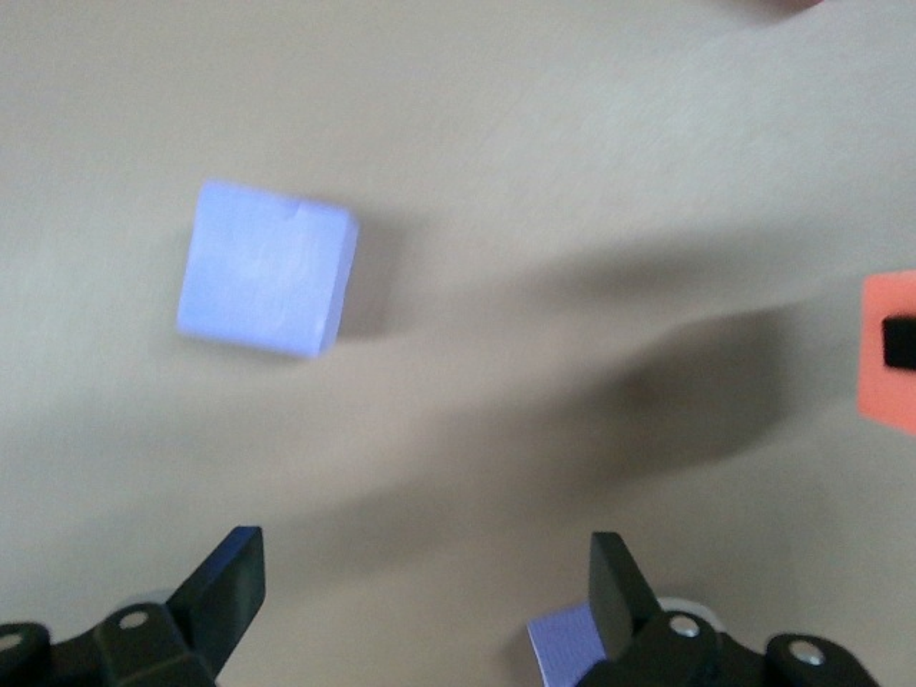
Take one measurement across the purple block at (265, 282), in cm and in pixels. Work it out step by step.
Physical size ~ 6.2 cm
Opposite edges: (253, 347), (282, 197)
Size in pixels = sqrt((282 - 253)**2 + (347 - 197)**2) = 153 px
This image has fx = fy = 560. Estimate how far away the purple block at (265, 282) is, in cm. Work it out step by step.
Distance = focal length * physical size / size in pixels = 560 * 6.2 / 153 = 22.7 cm
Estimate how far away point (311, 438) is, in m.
0.290
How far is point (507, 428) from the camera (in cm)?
30.0
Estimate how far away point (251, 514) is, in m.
0.292
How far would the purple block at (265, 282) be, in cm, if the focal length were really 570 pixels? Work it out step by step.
Distance = focal length * physical size / size in pixels = 570 * 6.2 / 153 = 23.1 cm
